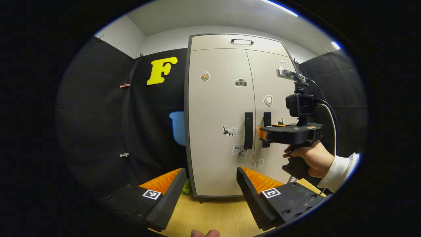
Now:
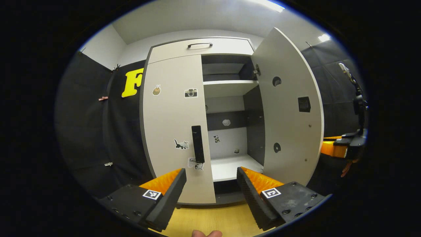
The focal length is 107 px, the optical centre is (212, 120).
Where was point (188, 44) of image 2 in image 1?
[231, 38]
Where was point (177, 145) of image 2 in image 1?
[225, 132]
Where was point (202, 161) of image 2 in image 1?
[250, 148]
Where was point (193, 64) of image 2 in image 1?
[239, 57]
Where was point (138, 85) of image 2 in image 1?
[166, 73]
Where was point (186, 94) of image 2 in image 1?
[236, 83]
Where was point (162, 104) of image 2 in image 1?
[212, 90]
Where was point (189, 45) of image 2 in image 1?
[232, 39]
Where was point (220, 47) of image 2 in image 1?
[260, 46]
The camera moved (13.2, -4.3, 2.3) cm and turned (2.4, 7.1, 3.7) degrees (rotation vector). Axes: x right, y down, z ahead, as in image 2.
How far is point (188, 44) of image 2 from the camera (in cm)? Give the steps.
Same point in image 1: (231, 38)
Lens distortion: too large to triangulate
Depth ≈ 38.3 cm
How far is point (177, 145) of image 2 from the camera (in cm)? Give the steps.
Same point in image 1: (225, 132)
Lens distortion: too large to triangulate
Depth ≈ 37.7 cm
